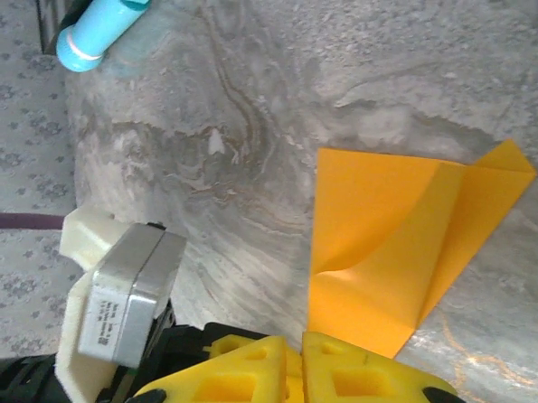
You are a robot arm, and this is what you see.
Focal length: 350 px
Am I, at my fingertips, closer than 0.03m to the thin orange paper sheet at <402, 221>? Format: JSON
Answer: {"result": false}
